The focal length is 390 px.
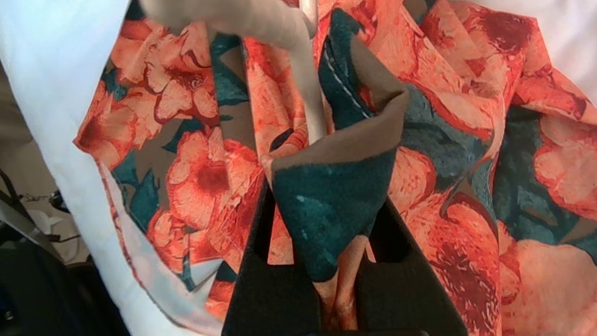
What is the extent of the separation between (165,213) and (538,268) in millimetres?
308

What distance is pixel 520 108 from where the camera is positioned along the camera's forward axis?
10.42 inches

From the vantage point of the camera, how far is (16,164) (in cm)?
149.3

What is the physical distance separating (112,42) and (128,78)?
0.062 meters

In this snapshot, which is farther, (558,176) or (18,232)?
(18,232)

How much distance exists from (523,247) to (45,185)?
1615 millimetres

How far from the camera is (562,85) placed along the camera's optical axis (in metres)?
0.253

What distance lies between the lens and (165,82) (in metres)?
0.385

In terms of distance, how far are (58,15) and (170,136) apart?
25.9 cm

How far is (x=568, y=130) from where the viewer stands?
25.4cm

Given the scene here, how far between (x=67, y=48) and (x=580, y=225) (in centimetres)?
54.1

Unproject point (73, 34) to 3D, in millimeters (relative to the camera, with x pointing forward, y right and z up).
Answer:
(461, -276, 163)

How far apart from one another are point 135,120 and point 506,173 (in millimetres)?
346

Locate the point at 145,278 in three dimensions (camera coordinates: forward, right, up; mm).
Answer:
(390, -155, -111)

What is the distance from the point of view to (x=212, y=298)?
13.73 inches

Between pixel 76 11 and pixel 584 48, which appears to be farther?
pixel 76 11

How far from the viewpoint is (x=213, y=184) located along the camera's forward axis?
1.186ft

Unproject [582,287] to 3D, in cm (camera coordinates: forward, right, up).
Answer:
(24.0, 16.9, -7.1)

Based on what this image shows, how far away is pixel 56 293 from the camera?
42.9cm

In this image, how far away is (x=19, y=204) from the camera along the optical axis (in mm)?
502
